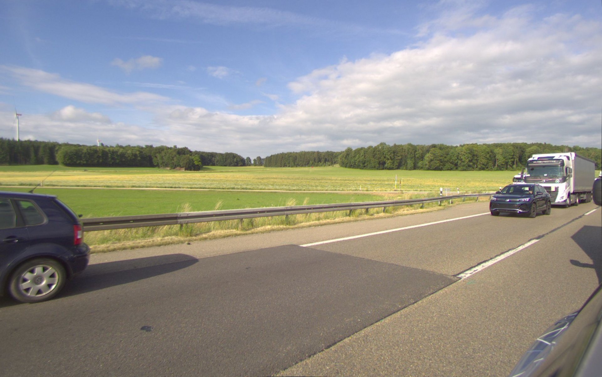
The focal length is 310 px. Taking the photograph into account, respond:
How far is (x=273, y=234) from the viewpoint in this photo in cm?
969

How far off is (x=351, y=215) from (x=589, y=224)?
30.4 feet

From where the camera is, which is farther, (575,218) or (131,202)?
(131,202)

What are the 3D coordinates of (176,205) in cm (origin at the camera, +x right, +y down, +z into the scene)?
(-1449, 234, 3735)

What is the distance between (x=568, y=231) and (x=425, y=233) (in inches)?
190

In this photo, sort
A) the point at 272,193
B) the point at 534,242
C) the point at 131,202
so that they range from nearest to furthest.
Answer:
the point at 534,242
the point at 131,202
the point at 272,193

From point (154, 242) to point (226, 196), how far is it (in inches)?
1848

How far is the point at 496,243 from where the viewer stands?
8036 mm

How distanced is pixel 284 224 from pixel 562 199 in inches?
838

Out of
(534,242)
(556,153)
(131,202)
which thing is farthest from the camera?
(131,202)

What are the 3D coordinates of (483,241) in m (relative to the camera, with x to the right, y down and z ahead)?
(4.99, 1.46, 8.31)

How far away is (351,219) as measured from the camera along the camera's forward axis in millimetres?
13467

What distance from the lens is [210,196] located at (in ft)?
178

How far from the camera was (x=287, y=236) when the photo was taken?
9.22 m

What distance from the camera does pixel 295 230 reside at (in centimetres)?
1050

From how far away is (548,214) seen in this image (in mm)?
16187

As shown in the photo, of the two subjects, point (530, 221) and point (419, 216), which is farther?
point (419, 216)

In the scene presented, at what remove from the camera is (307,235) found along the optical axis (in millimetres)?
9493

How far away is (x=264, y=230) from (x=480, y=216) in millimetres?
10991

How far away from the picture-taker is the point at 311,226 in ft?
38.4

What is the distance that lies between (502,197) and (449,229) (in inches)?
280

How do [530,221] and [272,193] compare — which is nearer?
[530,221]

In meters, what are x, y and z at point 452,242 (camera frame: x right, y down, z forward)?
(4.12, 1.46, 8.22)
